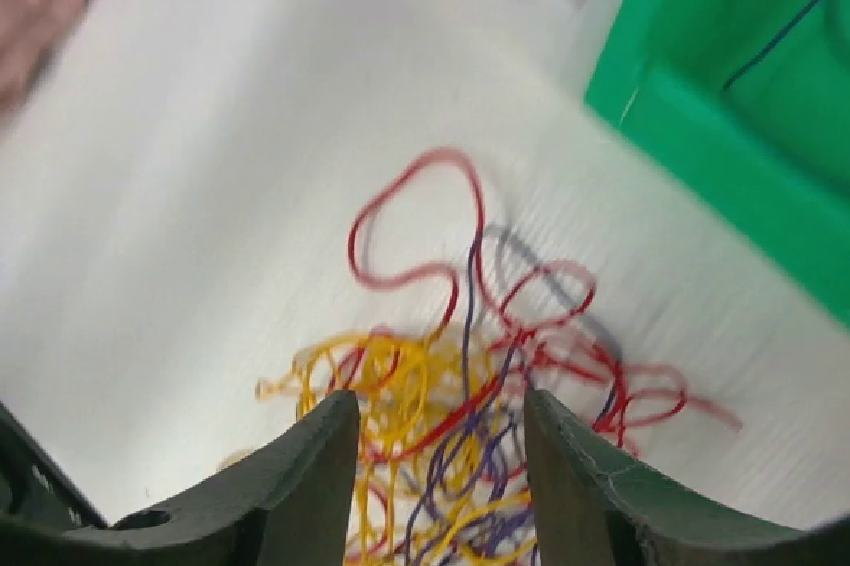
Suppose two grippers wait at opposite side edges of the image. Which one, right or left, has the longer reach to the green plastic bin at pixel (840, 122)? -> left
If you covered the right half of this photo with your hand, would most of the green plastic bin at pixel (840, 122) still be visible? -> no
